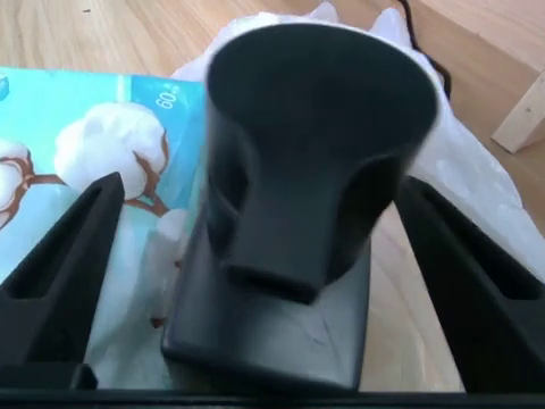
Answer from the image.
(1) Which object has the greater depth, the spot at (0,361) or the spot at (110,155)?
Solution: The spot at (110,155)
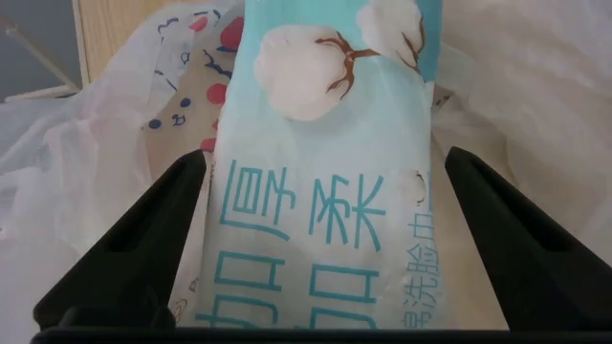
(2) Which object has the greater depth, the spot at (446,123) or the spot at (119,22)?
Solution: The spot at (119,22)
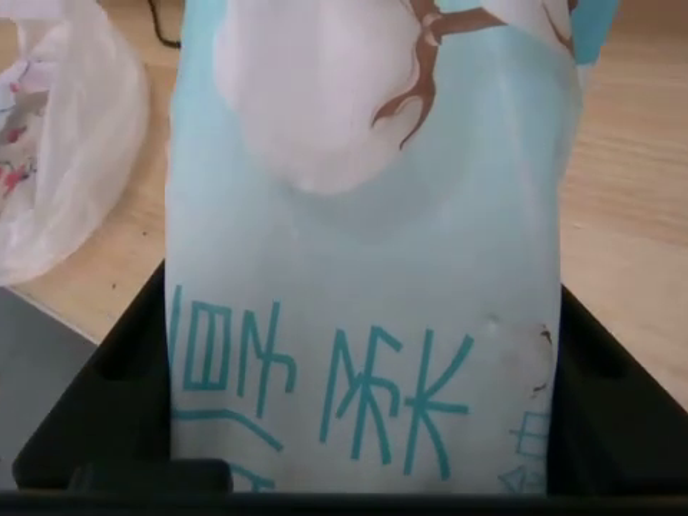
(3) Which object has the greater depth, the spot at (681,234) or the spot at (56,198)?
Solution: The spot at (56,198)
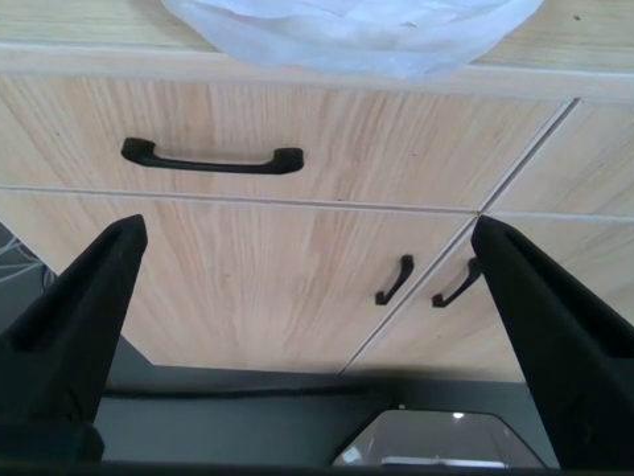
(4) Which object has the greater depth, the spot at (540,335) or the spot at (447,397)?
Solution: The spot at (447,397)
